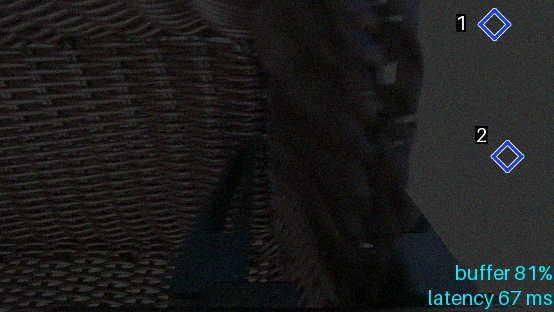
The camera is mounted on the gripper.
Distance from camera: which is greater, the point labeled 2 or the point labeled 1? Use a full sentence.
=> Of the point labeled 2 and the point labeled 1, the one sitting further away is the point labeled 2.
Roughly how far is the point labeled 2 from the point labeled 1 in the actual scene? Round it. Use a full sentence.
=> From the point labeled 2 to the point labeled 1 it is 10 cm.
